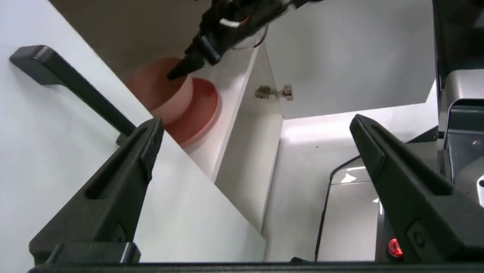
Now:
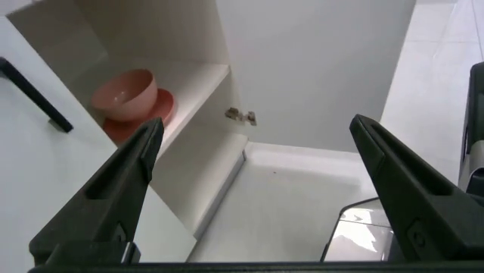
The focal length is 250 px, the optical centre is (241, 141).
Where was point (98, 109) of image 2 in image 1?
hidden
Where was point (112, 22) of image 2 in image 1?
[100, 14]
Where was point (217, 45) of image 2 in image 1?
hidden
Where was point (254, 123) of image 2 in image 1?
[291, 98]
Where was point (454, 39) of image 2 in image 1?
out of view
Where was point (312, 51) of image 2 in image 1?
out of view
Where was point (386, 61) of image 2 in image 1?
out of view
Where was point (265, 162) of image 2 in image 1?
[303, 139]
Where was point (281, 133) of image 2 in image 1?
[322, 102]
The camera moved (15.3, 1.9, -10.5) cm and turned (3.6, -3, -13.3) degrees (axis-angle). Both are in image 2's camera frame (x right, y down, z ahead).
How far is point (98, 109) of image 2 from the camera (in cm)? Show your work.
Same point in image 1: hidden, so can't triangulate
Estimated depth ≈ 52.4 cm
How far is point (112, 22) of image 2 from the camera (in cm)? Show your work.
Same point in image 1: (100, 14)
Lens distortion: small
Corrected for the turn = (100, 14) rotated by (-3.6, 3, 13.3) degrees = (150, 10)
Shift in x = 150 - 112 = 38 px
Pixels from centre = 150 - 241 = -91 px
Depth = (focal length × move right - pixels from centre × move ahead) / shift = (250 × 15.3 - (-91) × (-10.5)) / 38 = (3825 - 955.5) / 38 = 2869.5 / 38 = 75.5 cm
